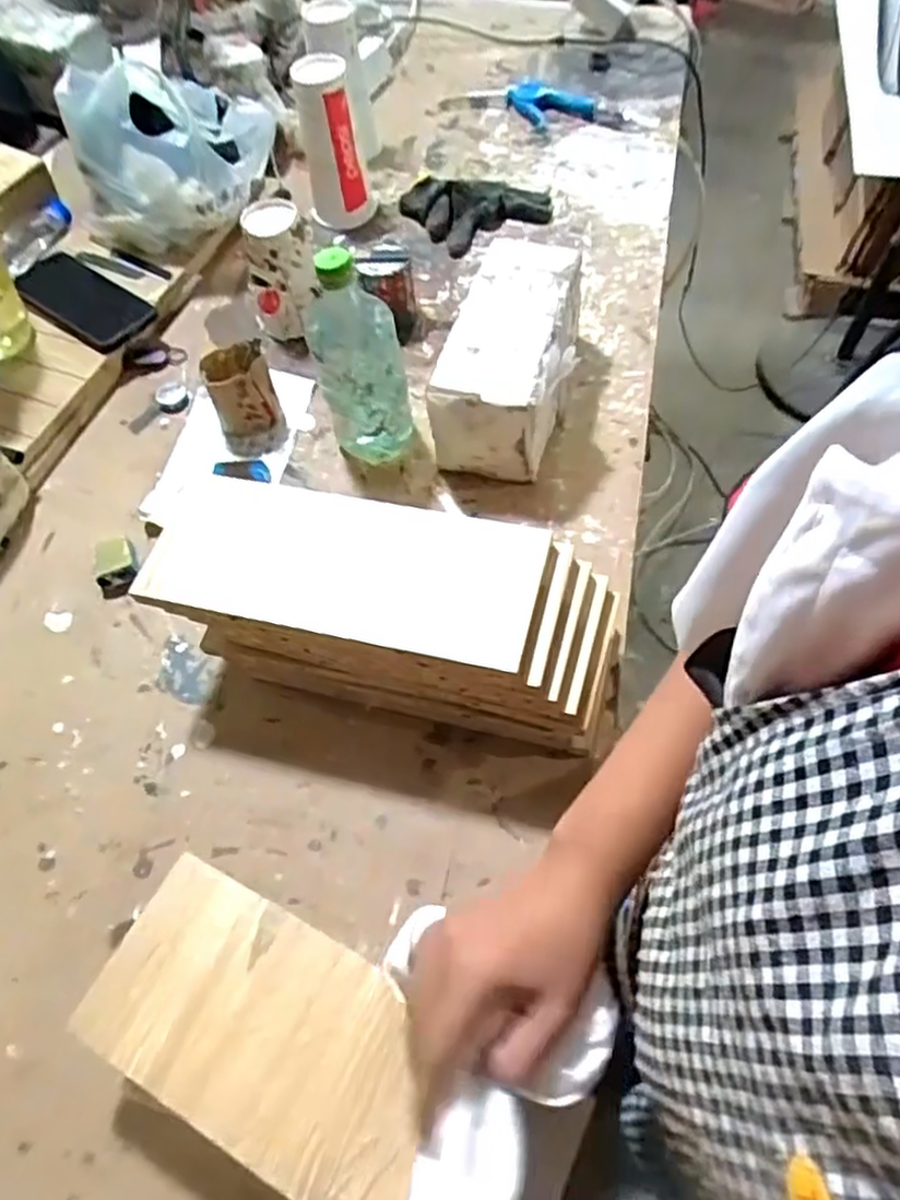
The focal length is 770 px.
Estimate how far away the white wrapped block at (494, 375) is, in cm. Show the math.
Edge pixels: (539, 243), (468, 474)
Real size ≈ 24.1 cm
Size in pixels = √((539 − 468)² + (474 − 243)²) = 242 px
Depth = focal length × real size / size in pixels = 770 × 24.1 / 242 = 76.7 cm
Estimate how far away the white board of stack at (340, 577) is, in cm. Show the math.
Edge pixels: (162, 531), (537, 605)
Real size ≈ 28.5 cm
Size in pixels = √((537 − 162)² + (605 − 531)²) = 382 px
Depth = focal length × real size / size in pixels = 770 × 28.5 / 382 = 57.4 cm
